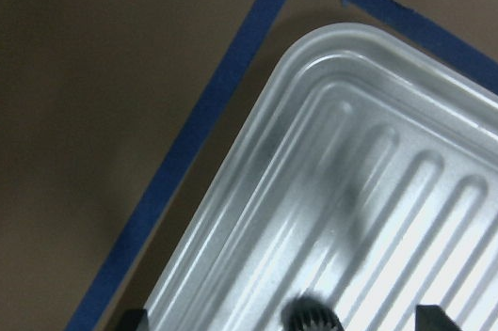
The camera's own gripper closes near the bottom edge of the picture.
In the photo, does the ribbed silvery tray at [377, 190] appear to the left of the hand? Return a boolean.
False

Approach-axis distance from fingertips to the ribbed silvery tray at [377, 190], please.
About 0.5 in.

